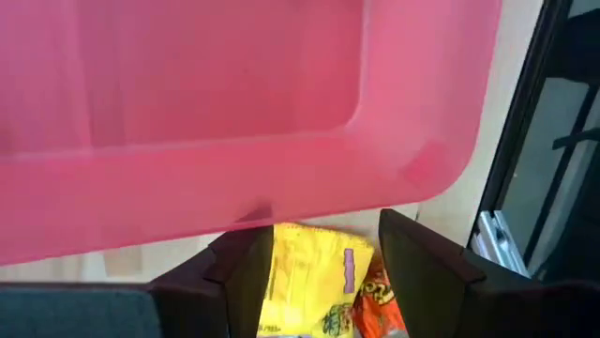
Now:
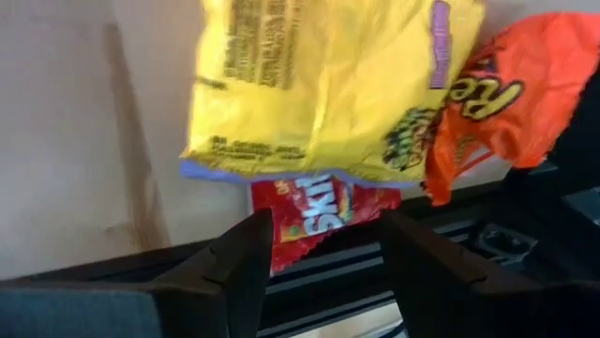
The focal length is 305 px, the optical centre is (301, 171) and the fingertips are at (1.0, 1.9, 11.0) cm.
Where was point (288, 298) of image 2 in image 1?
out of view
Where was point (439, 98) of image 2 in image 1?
[351, 297]
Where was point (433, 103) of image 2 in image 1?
[348, 300]
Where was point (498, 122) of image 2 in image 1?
[389, 308]
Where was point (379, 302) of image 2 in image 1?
out of view
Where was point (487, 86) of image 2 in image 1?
[380, 288]
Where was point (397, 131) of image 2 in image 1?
[329, 316]
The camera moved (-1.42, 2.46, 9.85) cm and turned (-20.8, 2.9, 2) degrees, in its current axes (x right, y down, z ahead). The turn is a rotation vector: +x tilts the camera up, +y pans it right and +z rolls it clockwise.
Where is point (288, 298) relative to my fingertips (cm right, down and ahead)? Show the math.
Same point in image 1: out of view, so can't triangulate
Depth: about 14.9 cm
Right of the camera = (x - centre x) * depth / focal length = (288 - 301) * 14.9 / 305 = -0.6 cm
Down from the camera = (y - centre y) * depth / focal length = (298 - 171) * 14.9 / 305 = 6.2 cm
From the fingertips = (right, down, depth) - fingertips = (-0.6, 6.2, 14.9) - (1.0, 1.9, 11.0) = (-1.6, 4.3, 3.9) cm
Would closing now pinch that exact spot? no
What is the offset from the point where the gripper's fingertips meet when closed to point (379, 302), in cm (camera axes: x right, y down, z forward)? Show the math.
Same point in image 1: out of view, so can't triangulate
Depth: about 17.3 cm
Right of the camera = (x - centre x) * depth / focal length = (379 - 301) * 17.3 / 305 = 4.4 cm
Down from the camera = (y - centre y) * depth / focal length = (302 - 171) * 17.3 / 305 = 7.4 cm
From the fingertips = (right, down, depth) - fingertips = (4.4, 7.4, 17.3) - (1.0, 1.9, 11.0) = (3.4, 5.5, 6.3) cm
Would closing now pinch that exact spot? no
